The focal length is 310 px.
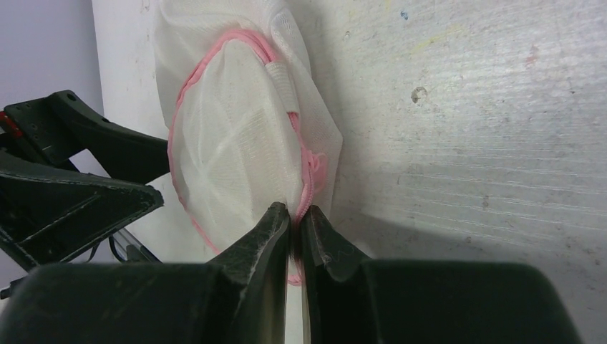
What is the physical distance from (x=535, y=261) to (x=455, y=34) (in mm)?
77

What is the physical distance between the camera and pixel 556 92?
0.086m

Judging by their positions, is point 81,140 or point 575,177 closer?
point 575,177

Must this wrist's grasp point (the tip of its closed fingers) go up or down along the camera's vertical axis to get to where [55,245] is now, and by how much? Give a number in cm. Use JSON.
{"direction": "down", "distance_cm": 2.8}

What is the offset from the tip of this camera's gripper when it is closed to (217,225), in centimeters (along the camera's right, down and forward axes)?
(-4.3, 1.2, 2.3)

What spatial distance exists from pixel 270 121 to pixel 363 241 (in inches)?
2.75

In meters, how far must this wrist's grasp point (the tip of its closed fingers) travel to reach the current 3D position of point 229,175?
0.037

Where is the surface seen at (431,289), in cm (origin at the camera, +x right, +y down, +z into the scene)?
(1.4, 1.2, 3.2)

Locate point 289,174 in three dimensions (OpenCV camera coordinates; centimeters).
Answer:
(-0.5, 0.1, 13.2)

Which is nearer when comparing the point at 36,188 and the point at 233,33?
the point at 233,33

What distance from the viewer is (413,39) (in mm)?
116

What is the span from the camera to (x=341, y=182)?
0.499 ft

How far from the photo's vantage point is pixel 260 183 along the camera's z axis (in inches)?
5.70

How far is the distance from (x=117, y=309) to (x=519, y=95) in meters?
0.111

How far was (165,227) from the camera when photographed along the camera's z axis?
387mm

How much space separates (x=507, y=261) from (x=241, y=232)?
115mm

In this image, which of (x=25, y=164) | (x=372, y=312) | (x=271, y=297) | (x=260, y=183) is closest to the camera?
(x=372, y=312)

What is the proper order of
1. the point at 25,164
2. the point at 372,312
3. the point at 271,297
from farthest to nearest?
the point at 25,164, the point at 271,297, the point at 372,312

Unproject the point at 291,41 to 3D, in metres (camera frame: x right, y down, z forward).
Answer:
(-0.004, -0.059, 0.141)

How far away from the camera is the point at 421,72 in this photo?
115mm

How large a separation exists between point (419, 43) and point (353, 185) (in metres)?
0.065

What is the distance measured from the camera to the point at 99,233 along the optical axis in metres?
0.197

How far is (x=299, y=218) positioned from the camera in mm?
130

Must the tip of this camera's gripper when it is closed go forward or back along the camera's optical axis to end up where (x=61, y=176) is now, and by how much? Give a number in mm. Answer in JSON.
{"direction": "forward", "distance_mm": 35}

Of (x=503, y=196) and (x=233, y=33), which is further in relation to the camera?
(x=233, y=33)

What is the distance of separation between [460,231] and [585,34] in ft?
0.220

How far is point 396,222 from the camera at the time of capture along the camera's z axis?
130mm
